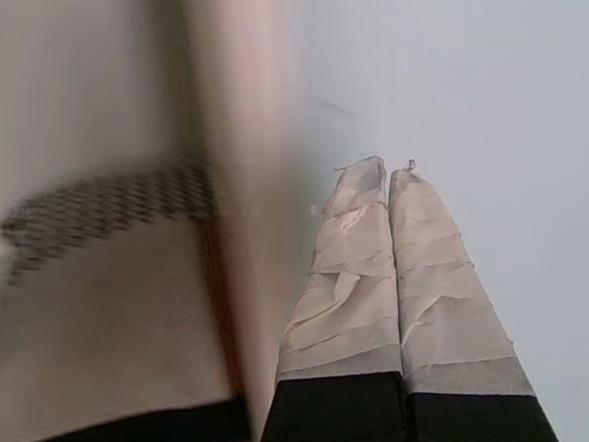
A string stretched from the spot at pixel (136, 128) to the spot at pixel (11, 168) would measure 15 cm.
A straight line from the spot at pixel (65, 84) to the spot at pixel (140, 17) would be 11 cm long.
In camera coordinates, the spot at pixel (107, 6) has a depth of 62 cm.
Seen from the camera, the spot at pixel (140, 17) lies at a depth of 62 cm.
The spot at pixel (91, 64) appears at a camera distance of 64 cm.
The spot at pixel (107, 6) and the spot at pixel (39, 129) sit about 16 cm from each other.
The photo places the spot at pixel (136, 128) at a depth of 68 cm.
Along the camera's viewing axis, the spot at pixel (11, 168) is 67 cm out.
